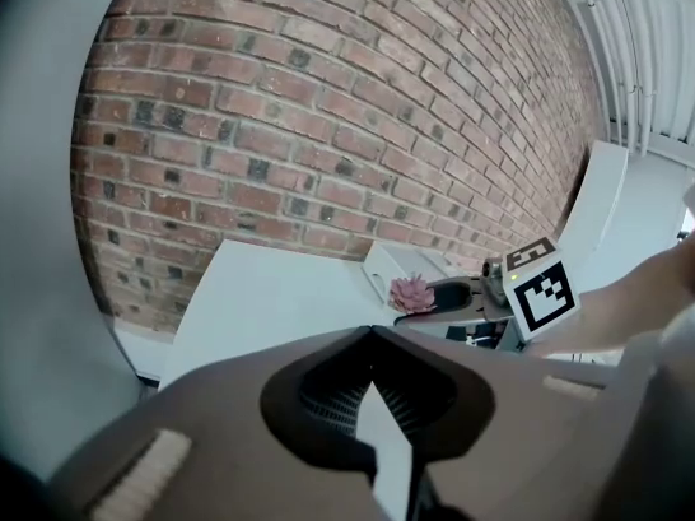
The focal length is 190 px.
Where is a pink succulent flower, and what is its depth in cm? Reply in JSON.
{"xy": [409, 297], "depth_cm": 21.5}
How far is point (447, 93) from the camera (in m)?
0.415
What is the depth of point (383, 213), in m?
0.496
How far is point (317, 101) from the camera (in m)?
0.330
